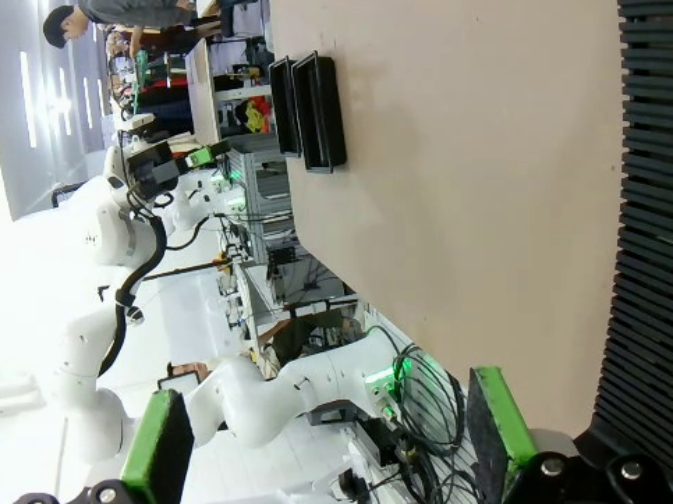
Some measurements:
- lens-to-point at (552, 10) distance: 12.4 inches
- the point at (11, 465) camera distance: 124.3 inches
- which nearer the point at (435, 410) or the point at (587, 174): the point at (587, 174)
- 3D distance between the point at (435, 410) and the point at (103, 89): 286.6 inches
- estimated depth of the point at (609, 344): 12.1 inches
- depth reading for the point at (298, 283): 127.5 inches
